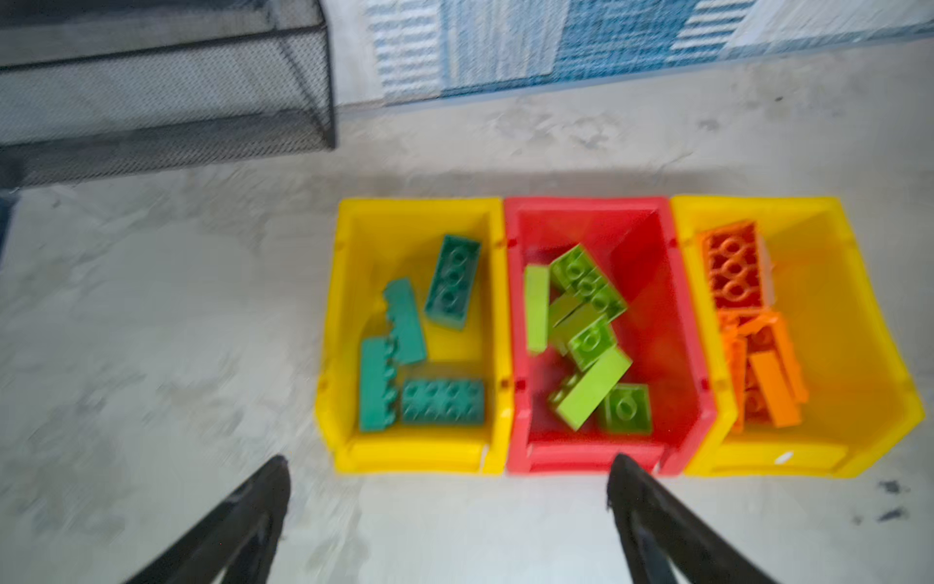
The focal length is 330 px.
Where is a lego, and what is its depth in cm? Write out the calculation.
Pixel: (458, 258)
Edges: (433, 277), (472, 286)
Span in the image = sqrt((472 - 433)^2 + (286 - 277)^2) = 40 px
Real span: about 3.1 cm
Depth = focal length * real span / span in the image = 330 * 3.1 / 40 = 25.6 cm
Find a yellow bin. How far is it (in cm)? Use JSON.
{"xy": [818, 256], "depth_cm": 23.7}
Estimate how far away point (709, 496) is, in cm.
25.0
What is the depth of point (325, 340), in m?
0.210
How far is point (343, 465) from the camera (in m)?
0.227
